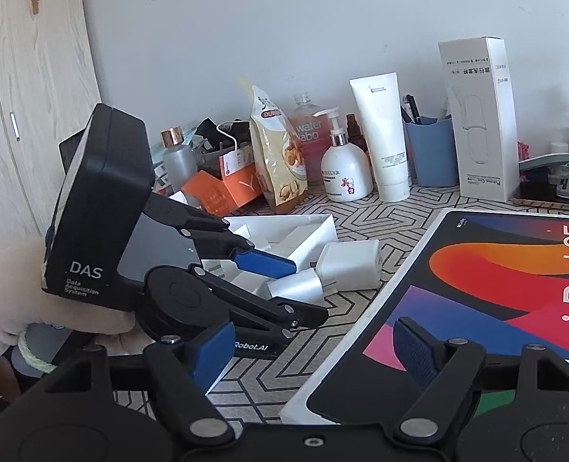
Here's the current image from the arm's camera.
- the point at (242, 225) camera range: 0.474 metres
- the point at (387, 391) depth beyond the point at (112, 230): 0.022 metres
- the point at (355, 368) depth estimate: 0.179 metres
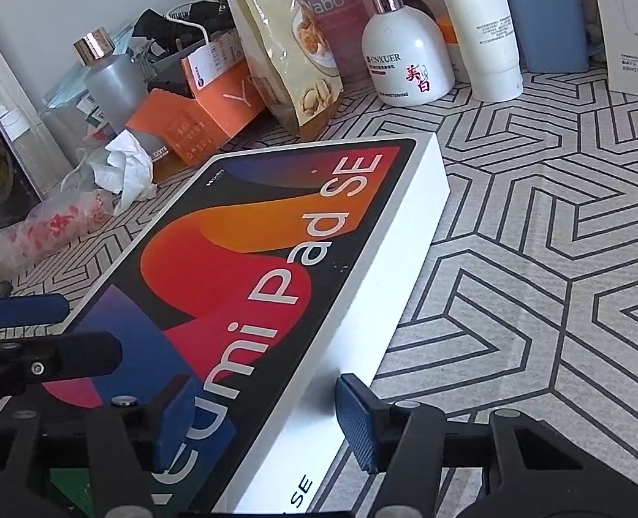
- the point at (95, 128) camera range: 0.517 metres
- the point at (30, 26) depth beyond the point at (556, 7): 0.427 metres
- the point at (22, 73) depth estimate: 0.859 metres
